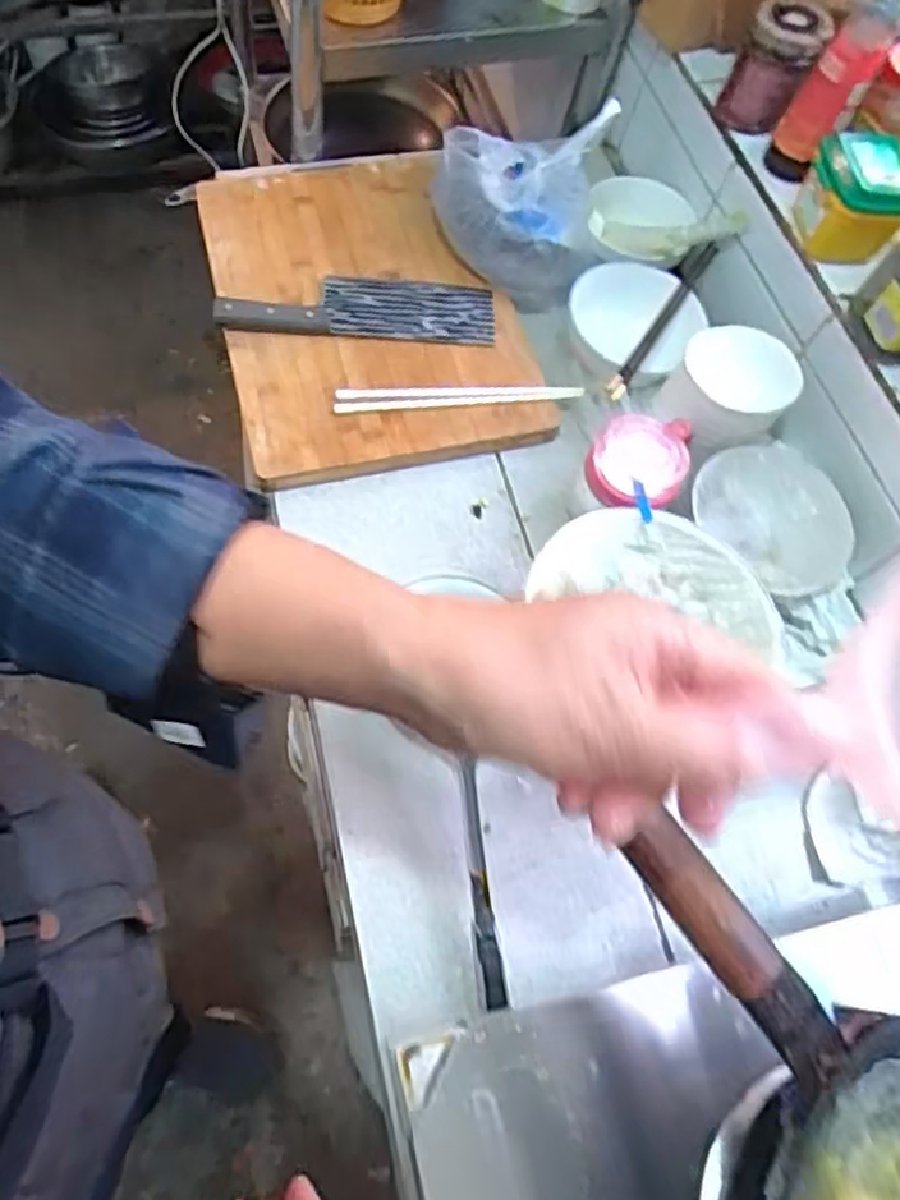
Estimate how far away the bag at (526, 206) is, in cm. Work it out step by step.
Opposite edges: (616, 101), (522, 312)
Actual size ≈ 23.3 cm
Size in pixels = √((616 − 522)² + (312 − 101)²) = 231 px
Focal length ≈ 820 px
Distance = focal length × actual size / size in pixels = 820 × 23.3 / 231 = 82.7 cm
